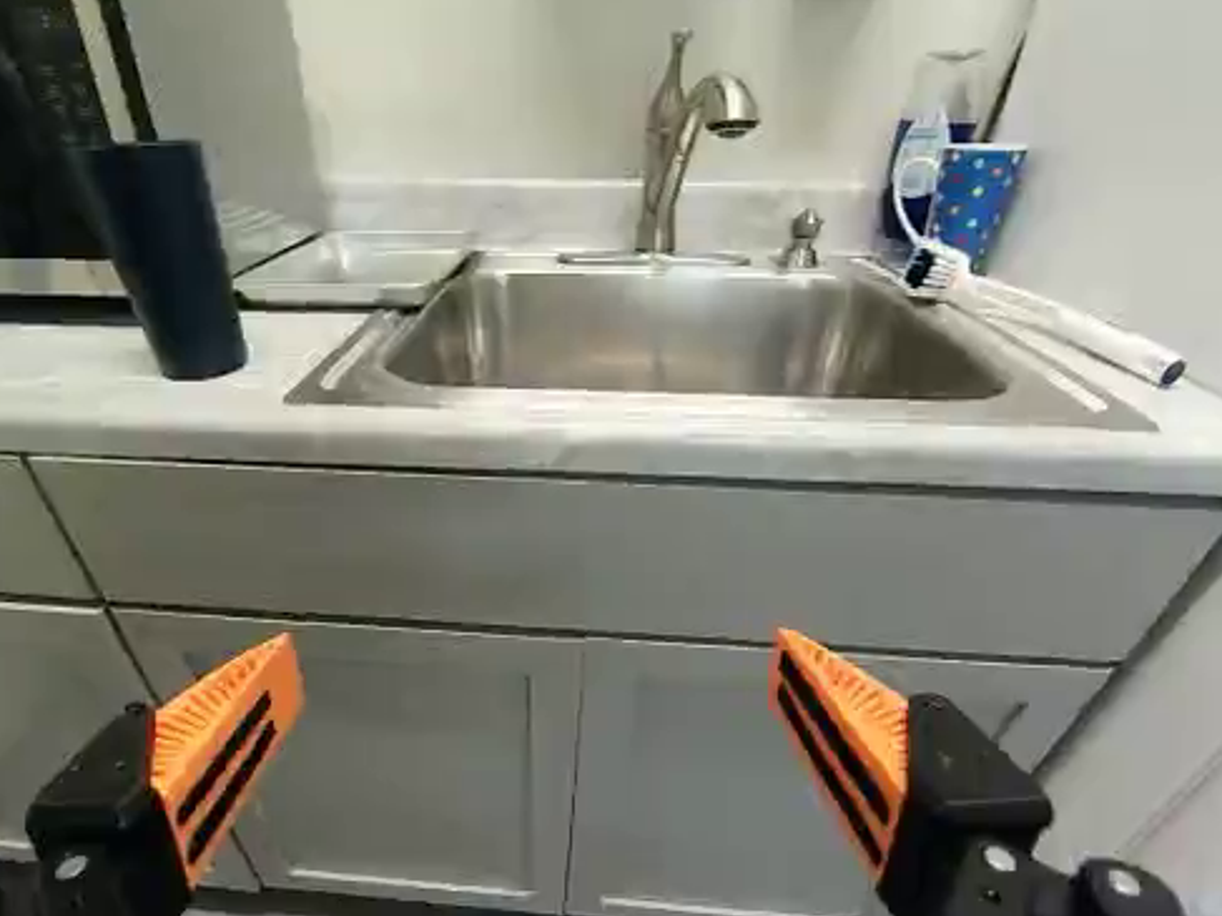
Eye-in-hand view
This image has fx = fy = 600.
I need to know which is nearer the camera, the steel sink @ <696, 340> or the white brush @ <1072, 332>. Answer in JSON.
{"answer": "white brush"}
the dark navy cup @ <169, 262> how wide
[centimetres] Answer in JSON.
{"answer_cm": 7.6}
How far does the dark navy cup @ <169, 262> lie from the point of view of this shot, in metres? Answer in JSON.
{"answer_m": 0.441}
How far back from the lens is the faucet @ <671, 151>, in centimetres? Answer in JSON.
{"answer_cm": 70.9}
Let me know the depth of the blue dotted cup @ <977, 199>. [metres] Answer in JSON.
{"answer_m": 0.690}
